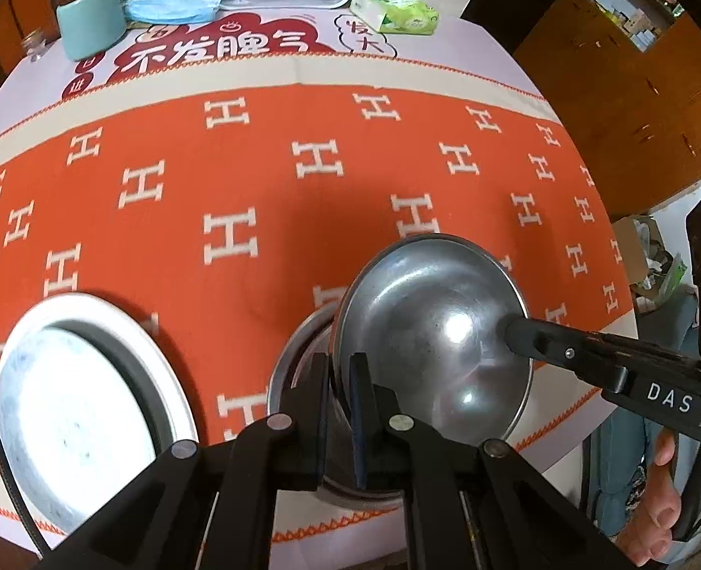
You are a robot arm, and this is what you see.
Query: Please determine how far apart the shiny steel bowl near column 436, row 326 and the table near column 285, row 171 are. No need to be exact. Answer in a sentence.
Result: From the shiny steel bowl near column 436, row 326 to the table near column 285, row 171 it is 203 millimeters.
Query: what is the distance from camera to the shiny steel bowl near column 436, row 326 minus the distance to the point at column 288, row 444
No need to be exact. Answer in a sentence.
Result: Relative to the camera, the shiny steel bowl near column 436, row 326 is deeper than the point at column 288, row 444 by 81 millimeters.
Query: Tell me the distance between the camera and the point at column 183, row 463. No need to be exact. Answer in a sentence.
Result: The point at column 183, row 463 has a depth from the camera of 58 millimeters.
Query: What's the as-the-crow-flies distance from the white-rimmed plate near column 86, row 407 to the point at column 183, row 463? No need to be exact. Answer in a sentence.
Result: The vector from the white-rimmed plate near column 86, row 407 to the point at column 183, row 463 has a length of 201 millimeters.
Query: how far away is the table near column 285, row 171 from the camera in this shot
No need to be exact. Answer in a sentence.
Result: The distance between the lens and the table near column 285, row 171 is 272 millimeters.
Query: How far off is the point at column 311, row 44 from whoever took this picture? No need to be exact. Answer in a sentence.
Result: The camera is separated from the point at column 311, row 44 by 342 millimeters.
